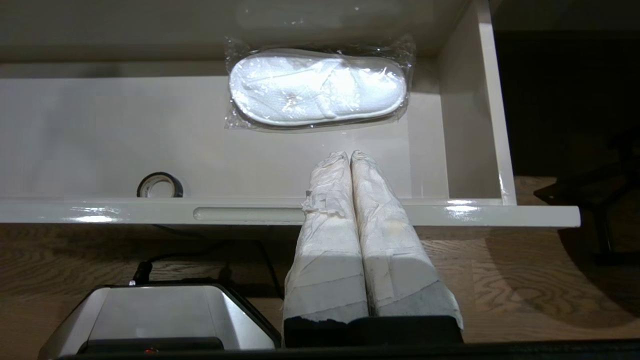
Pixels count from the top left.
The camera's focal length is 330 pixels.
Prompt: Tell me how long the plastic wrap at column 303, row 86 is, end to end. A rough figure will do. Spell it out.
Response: Twenty-eight centimetres.

